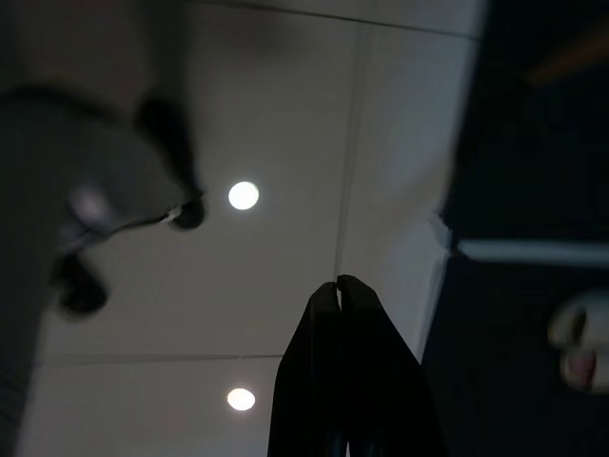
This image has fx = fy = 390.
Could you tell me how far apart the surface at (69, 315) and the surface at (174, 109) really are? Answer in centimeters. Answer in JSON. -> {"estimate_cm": 39.7}
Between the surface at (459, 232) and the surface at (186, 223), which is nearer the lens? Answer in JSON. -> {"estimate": "surface at (186, 223)"}
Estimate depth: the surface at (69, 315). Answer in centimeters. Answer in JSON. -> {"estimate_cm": 65.2}
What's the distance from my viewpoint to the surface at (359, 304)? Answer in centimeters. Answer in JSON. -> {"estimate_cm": 8.4}
